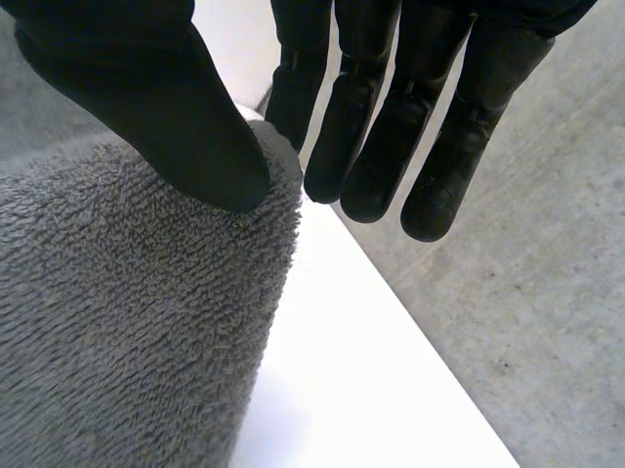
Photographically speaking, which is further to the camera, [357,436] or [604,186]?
[604,186]

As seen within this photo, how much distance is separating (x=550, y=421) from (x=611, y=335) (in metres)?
0.146

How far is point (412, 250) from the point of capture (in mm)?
687

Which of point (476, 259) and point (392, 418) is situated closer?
point (392, 418)

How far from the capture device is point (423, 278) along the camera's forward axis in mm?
669

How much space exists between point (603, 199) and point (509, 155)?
13.9 centimetres

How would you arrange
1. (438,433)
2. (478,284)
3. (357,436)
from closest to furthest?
(357,436) < (438,433) < (478,284)

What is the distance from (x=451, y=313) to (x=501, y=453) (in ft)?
0.675

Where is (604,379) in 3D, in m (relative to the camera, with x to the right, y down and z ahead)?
(0.384, 0.194, 0.494)

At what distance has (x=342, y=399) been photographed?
0.429 meters

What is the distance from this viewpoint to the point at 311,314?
1.648 feet

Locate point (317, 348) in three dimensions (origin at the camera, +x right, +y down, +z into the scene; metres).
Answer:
(0.011, 0.142, 0.463)

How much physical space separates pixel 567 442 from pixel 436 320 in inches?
9.17

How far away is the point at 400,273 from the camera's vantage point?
69.8cm

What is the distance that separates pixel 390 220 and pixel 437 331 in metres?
0.213

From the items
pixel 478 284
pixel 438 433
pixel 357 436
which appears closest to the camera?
pixel 357 436

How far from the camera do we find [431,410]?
20.18 inches

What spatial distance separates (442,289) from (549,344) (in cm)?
16.9

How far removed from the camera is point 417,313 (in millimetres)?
669

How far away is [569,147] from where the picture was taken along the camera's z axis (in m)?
0.539

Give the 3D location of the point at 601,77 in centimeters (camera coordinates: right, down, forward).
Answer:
(39.9, -21.0, 52.1)

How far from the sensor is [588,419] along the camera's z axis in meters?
0.502
